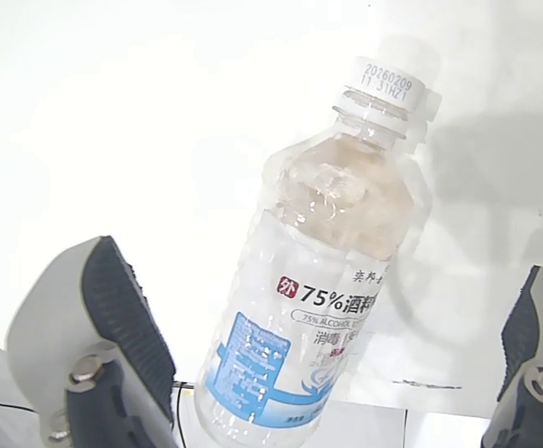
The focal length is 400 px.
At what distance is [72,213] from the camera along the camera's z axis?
0.277 meters

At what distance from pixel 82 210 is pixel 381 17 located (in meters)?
0.214

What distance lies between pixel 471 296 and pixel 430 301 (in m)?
0.023

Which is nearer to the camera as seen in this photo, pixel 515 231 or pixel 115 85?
pixel 515 231

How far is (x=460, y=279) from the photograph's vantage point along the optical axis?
215 millimetres

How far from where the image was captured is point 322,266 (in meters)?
0.157

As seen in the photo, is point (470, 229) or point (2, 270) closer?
point (470, 229)

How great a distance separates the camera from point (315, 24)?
21.2 cm

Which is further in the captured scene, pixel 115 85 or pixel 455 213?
pixel 115 85

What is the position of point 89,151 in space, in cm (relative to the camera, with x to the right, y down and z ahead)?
(-11.2, -4.4, 26.3)

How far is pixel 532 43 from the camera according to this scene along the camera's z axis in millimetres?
183

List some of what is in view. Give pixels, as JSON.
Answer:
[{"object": "clear bottle", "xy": [308, 323]}]

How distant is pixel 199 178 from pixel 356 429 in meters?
0.896

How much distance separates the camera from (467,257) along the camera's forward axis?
21.2cm

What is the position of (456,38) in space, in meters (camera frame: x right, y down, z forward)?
(0.093, -0.094, 0.194)

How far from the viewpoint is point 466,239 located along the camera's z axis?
21.0 centimetres

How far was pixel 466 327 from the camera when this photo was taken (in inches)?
8.61

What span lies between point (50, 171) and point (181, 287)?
112mm
